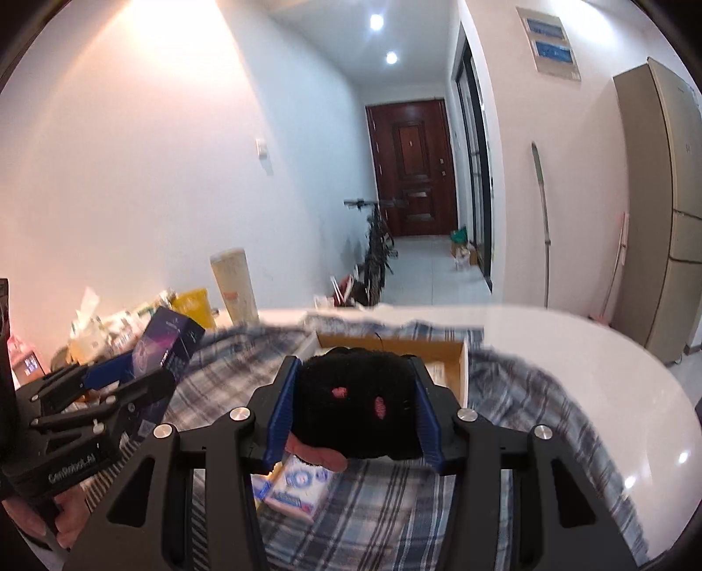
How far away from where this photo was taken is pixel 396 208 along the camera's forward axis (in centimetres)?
400.1

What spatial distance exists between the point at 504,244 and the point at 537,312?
106.9 centimetres

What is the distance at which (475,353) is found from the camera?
359 mm

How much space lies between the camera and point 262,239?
1325mm

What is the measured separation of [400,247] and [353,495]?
3.721m

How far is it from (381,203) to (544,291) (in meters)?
1.348

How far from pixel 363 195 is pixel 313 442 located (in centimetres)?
340.7

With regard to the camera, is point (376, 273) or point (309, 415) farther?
point (376, 273)

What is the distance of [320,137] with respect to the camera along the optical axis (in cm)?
199.3

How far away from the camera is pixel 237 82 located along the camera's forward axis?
97.0cm

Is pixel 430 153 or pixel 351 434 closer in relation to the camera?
pixel 351 434

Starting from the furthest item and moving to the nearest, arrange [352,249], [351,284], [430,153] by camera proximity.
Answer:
[430,153] > [352,249] > [351,284]

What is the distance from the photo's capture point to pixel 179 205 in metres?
0.812

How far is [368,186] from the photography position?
138.49 inches

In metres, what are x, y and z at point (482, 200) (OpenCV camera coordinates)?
(1.262, -0.874, 2.234)

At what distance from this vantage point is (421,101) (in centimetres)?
318.4

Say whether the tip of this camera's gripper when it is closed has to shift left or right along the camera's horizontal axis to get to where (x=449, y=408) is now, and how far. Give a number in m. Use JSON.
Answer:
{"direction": "right", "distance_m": 0.032}

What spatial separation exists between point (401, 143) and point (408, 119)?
1.344ft

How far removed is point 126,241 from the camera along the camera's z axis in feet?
1.993

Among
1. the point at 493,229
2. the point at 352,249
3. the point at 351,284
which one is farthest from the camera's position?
the point at 352,249

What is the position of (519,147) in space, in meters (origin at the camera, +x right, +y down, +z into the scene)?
(0.904, -0.775, 1.075)

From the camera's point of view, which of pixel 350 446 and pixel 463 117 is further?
pixel 463 117

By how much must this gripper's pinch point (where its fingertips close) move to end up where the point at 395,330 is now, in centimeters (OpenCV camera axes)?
(8.3, 3.3, 36.4)

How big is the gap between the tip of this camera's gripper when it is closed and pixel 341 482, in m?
0.189

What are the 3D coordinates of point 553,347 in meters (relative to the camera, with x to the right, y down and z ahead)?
(0.346, 0.092, 0.355)

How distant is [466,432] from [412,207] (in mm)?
4203

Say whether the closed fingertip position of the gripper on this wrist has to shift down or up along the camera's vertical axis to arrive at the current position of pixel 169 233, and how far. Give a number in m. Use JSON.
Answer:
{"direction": "up", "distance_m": 0.245}
